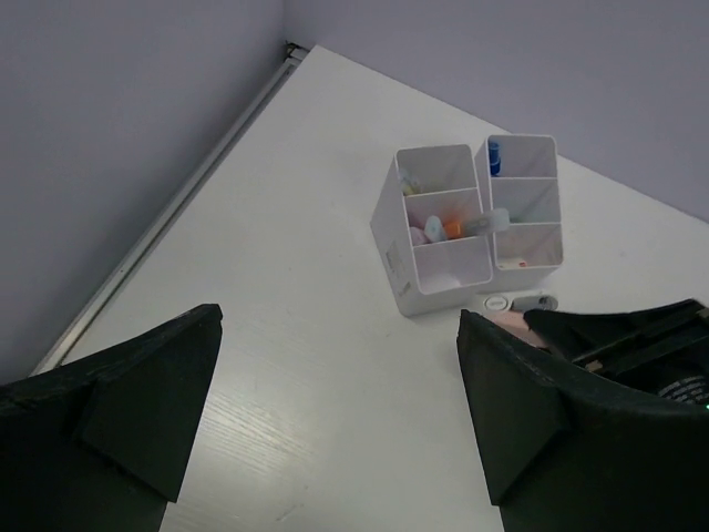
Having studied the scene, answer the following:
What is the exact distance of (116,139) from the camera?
1.423 feet

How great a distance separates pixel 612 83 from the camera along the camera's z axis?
1.956ft

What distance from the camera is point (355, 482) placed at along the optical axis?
0.432 meters

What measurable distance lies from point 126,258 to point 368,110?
40.7 cm

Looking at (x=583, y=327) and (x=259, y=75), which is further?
(x=259, y=75)

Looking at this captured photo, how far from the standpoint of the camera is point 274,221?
552 millimetres

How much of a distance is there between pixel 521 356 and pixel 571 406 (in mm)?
28

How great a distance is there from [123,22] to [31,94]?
0.362 feet

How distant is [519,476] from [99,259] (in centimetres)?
50.7

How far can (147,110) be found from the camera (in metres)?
0.461

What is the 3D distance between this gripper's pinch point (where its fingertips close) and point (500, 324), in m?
0.284

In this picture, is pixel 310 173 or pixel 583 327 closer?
pixel 583 327

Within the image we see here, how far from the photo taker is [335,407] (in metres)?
0.461

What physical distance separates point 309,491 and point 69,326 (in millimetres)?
311

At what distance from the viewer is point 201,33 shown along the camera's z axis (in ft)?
1.626

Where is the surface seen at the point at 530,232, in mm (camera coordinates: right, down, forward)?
(213, -46, 525)

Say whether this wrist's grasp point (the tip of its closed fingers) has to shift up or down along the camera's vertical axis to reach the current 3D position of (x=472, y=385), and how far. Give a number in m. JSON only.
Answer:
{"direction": "down", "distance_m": 0.018}

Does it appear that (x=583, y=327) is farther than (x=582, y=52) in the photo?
No

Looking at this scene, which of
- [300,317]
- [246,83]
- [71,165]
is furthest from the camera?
[246,83]

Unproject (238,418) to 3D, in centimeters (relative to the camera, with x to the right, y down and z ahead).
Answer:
(-11.7, 15.0, 43.9)

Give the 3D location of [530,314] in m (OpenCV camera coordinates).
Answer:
(0.148, 0.037, 0.366)

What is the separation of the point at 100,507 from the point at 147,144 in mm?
482

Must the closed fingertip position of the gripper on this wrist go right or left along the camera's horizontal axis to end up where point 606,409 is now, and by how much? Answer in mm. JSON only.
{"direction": "right", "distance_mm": 44}

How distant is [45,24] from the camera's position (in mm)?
313

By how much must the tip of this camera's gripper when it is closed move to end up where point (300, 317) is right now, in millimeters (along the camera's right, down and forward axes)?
(-56, 38, 350)

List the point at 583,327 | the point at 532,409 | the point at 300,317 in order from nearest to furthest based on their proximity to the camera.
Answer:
the point at 532,409, the point at 583,327, the point at 300,317

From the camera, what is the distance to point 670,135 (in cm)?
62.4
